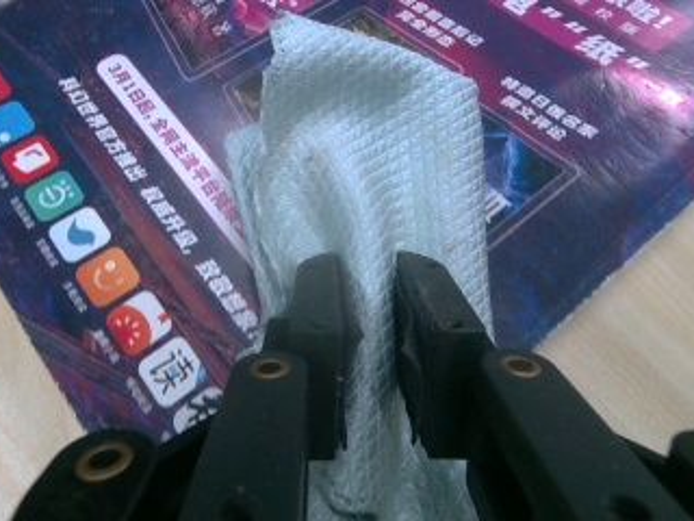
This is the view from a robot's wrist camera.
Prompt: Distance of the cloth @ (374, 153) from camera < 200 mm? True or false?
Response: True.

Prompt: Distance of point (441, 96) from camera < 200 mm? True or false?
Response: True.

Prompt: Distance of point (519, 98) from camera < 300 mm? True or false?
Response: True.

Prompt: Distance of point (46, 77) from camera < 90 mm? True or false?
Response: False.

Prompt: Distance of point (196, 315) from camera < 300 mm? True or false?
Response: True.

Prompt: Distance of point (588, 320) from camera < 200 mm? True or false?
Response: True.

